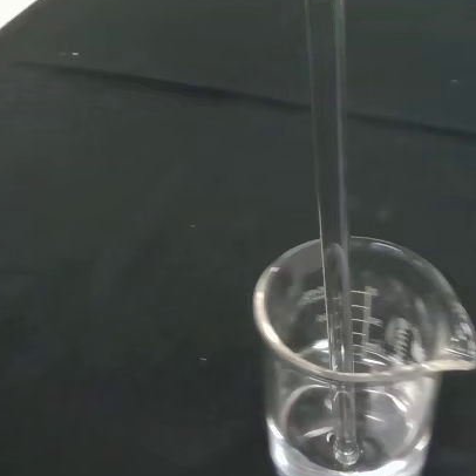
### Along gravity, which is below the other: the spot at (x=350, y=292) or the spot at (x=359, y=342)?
The spot at (x=359, y=342) is lower.

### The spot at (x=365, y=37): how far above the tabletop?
It's 0 millimetres up.

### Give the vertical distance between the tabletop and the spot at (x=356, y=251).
Its height is 91 millimetres.

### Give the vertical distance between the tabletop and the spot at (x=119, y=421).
Its height is 0 millimetres.

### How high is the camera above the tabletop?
The camera is at 287 millimetres.

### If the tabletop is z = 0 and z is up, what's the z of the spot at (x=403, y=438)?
It's 37 millimetres up.

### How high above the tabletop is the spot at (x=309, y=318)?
Its height is 60 millimetres.

